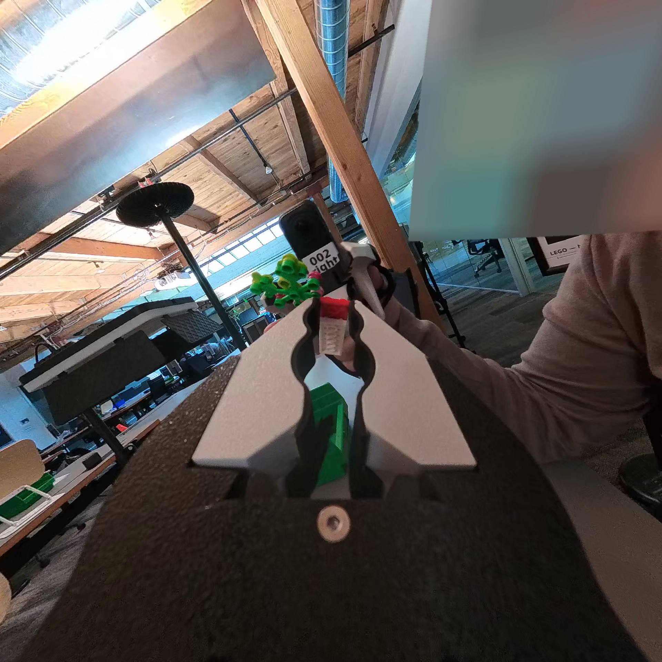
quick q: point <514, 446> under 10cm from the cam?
Yes
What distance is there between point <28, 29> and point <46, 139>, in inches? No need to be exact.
33in
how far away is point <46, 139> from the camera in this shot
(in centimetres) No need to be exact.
185cm
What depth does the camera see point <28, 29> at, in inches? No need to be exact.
49in
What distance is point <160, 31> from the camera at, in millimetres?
1673mm
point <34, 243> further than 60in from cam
Yes
